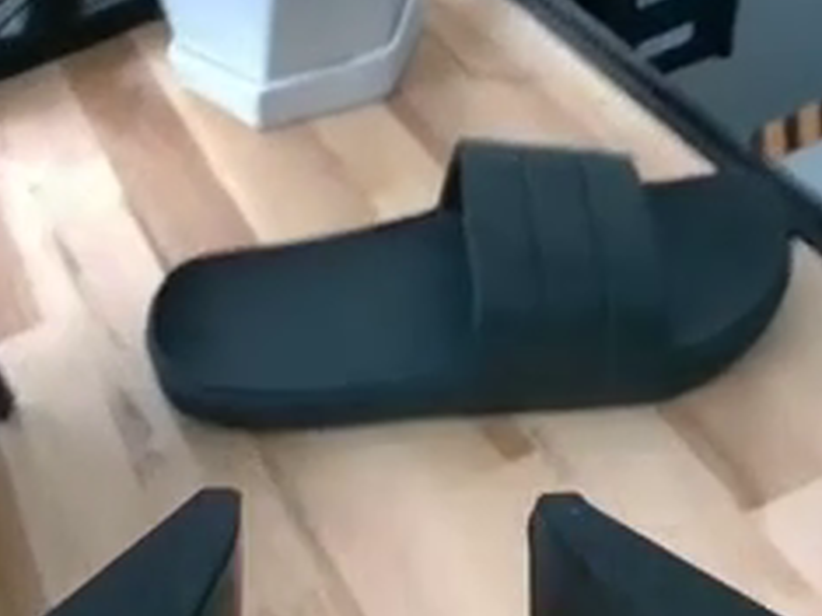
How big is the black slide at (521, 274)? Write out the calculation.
Real span ~ 23.8 cm
Edge pixels: (155, 301), (789, 255)
Apparent span = sqrt((789 - 155)**2 + (301 - 255)**2) = 636 px
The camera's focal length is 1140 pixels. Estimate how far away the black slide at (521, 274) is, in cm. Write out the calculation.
Distance = focal length * real span / apparent span = 1140 * 23.8 / 636 = 42.7 cm
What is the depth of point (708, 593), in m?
0.082
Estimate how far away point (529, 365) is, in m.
0.399
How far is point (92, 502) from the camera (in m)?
0.430
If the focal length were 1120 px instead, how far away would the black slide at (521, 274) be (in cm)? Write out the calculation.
Distance = focal length * real span / apparent span = 1120 * 23.8 / 636 = 41.9 cm
